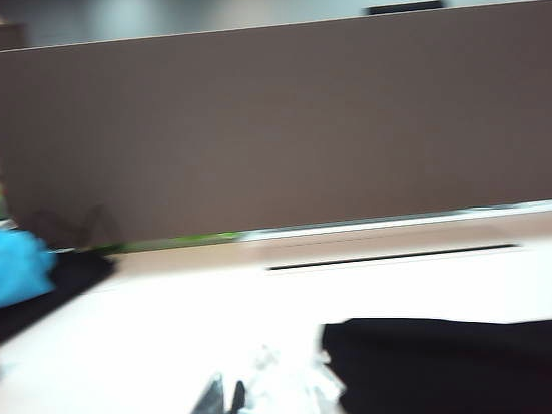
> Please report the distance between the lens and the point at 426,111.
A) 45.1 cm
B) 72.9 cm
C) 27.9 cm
B) 72.9 cm
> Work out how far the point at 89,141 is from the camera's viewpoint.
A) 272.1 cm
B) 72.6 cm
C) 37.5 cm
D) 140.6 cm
B) 72.6 cm
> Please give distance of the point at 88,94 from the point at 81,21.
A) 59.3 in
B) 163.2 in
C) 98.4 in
B) 163.2 in
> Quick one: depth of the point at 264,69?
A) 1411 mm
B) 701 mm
B) 701 mm
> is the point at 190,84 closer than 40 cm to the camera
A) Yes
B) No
B) No
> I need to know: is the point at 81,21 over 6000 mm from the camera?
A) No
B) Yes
A) No
